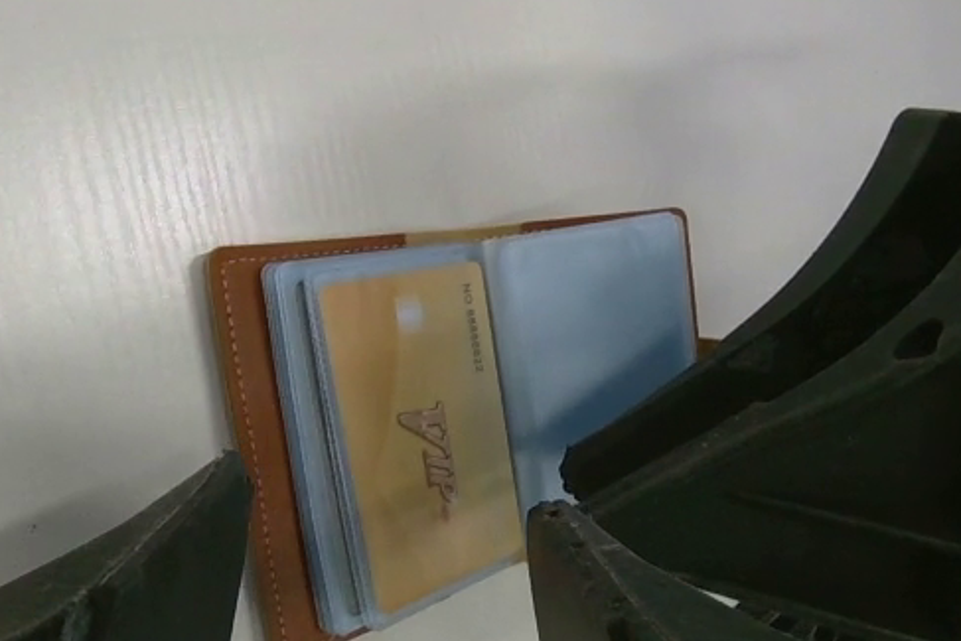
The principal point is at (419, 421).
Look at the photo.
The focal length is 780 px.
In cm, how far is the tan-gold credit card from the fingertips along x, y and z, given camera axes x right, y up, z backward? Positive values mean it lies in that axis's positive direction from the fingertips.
[0.6, 1.7, -5.5]
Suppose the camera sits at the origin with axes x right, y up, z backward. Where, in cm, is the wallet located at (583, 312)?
[4.9, 3.3, -23.1]
